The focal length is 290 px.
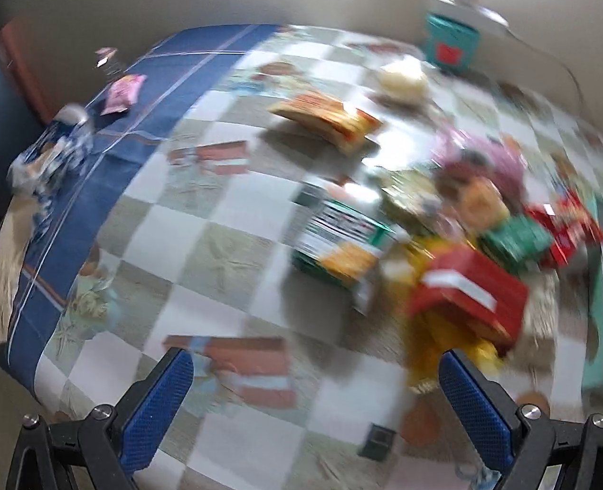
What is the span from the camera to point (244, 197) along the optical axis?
0.269 meters

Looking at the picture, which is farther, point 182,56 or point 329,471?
point 182,56

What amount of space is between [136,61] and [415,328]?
2.444 feet

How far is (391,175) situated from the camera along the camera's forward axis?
0.273 metres

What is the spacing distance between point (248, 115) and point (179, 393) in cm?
33.4

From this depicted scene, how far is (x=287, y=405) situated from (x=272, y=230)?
14.2 cm

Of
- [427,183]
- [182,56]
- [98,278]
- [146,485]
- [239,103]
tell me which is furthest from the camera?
[182,56]

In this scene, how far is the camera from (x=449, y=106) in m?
0.383

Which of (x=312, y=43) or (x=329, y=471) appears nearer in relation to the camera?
(x=329, y=471)

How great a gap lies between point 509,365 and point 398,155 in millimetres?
245

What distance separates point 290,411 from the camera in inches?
6.72

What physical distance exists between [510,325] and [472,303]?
35 millimetres

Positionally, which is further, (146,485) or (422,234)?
(422,234)

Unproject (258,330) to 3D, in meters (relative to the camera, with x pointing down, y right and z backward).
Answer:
(0.061, -0.032, -0.202)

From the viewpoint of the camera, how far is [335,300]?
0.708 feet

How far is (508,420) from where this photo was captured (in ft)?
0.179

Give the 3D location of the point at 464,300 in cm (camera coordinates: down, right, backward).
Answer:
(3.1, 9.4, -14.7)

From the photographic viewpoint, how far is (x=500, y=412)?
5.9 cm

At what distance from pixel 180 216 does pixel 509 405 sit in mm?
273

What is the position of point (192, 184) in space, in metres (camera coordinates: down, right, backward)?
(-0.063, -0.111, -0.279)

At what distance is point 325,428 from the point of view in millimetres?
165

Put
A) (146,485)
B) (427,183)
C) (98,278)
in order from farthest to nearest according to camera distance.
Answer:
(427,183)
(98,278)
(146,485)

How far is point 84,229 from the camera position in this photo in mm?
251
